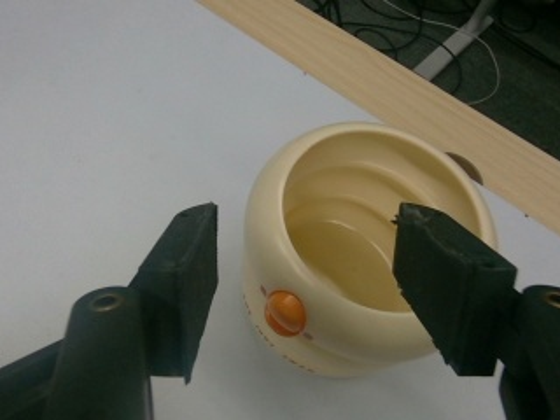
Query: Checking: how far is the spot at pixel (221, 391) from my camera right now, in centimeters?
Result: 19.8 centimeters
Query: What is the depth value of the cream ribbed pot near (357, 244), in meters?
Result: 0.212 meters
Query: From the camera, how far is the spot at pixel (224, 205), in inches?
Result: 9.8 inches
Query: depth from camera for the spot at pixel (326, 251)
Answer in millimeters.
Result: 217 millimeters
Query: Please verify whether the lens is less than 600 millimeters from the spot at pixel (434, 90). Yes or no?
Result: Yes
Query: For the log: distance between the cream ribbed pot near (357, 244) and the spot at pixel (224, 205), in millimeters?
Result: 91 millimeters
